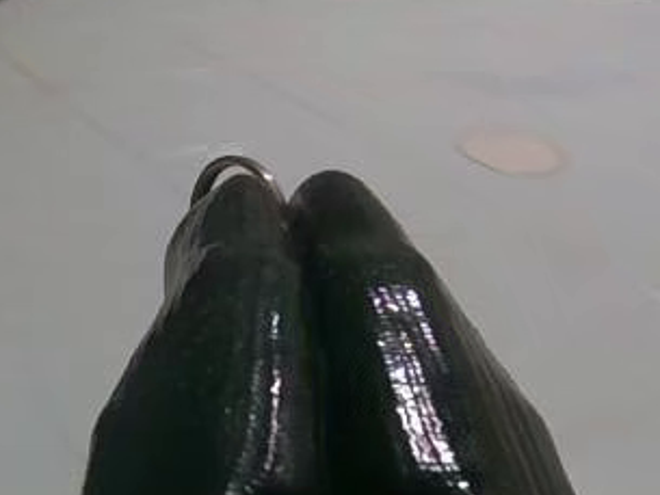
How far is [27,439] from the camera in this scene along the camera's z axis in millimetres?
256

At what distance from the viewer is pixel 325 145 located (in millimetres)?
456

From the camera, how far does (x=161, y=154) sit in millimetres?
430

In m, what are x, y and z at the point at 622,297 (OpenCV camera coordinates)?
(0.109, 0.018, 0.355)

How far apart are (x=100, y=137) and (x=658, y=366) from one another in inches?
10.88

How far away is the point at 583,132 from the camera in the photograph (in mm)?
497

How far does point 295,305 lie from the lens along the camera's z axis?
0.235ft

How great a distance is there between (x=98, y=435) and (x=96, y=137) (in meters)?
0.40

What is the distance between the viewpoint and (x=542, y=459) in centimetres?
6.8

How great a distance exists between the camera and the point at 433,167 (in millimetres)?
443

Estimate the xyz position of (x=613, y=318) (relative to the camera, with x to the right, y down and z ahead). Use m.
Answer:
(0.102, 0.025, 0.343)

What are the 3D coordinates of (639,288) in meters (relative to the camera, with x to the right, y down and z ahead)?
(0.118, 0.015, 0.363)

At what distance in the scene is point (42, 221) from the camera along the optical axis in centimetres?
36.4

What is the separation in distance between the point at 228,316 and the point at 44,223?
317mm

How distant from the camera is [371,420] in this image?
0.213ft
